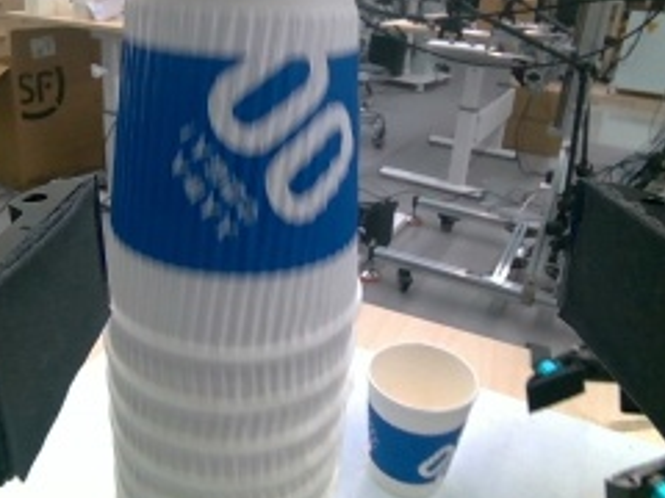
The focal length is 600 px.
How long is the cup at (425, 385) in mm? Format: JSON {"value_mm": 110}
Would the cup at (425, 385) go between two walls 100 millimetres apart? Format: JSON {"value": true}
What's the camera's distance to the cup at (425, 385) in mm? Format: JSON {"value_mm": 458}
